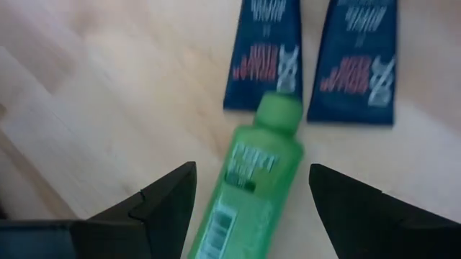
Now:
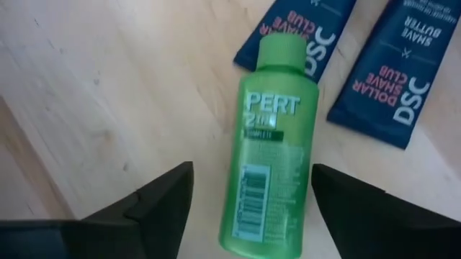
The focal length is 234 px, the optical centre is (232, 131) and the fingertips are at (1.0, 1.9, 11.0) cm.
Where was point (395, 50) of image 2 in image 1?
[347, 45]
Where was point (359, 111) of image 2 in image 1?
[334, 106]
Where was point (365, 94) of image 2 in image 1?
[334, 90]
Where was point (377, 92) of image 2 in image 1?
[345, 83]
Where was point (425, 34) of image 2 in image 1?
[370, 17]
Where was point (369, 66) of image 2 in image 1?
[329, 63]
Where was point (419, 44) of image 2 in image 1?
[368, 30]
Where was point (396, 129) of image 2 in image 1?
[375, 112]
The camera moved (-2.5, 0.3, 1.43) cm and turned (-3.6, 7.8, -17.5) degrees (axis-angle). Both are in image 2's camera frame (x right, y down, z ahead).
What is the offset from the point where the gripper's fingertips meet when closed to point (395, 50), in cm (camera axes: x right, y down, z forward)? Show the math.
Same point in image 1: (347, 45)
Lens distortion: small
Without the rotation = (347, 45) rotated by (3.6, -7.8, 17.5) degrees = (333, 67)
Shift in x = 333 - 395 = -62 px
Pixels from centre = 333 - 232 = 101 px
Depth = (focal length * move right - pixels from centre * move ahead) / shift = (234 * (-2.5) - 101 * 1.43) / (-62) = (-585 - 144.43) / (-62) = -729.43 / (-62) = 11.8 cm
Right of the camera = (x - centre x) * depth / focal length = (395 - 232) * 11.8 / 234 = 8.2 cm
Down from the camera = (y - centre y) * depth / focal length = (50 - 131) * 11.8 / 234 = -4.1 cm
Offset = (right, down, depth) - fingertips = (8.2, -4.1, 11.8) - (1.0, 1.9, 11.0) = (7.2, -6.0, 0.8) cm
Between the fingers? no
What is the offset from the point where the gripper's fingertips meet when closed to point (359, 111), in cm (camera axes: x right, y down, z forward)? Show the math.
Same point in image 1: (334, 106)
Lens distortion: small
Without the rotation = (334, 106) rotated by (3.6, -7.8, 17.5) degrees = (304, 119)
Shift in x = 304 - 359 = -55 px
Pixels from centre = 304 - 232 = 72 px
Depth = (focal length * move right - pixels from centre * move ahead) / shift = (234 * (-2.5) - 72 * 1.43) / (-55) = (-585 - 102.96) / (-55) = -687.96 / (-55) = 12.5 cm
Right of the camera = (x - centre x) * depth / focal length = (359 - 232) * 12.5 / 234 = 6.8 cm
Down from the camera = (y - centre y) * depth / focal length = (111 - 131) * 12.5 / 234 = -1.1 cm
Offset = (right, down, depth) - fingertips = (6.8, -1.1, 12.5) - (1.0, 1.9, 11.0) = (5.8, -3.0, 1.5) cm
Between the fingers? no
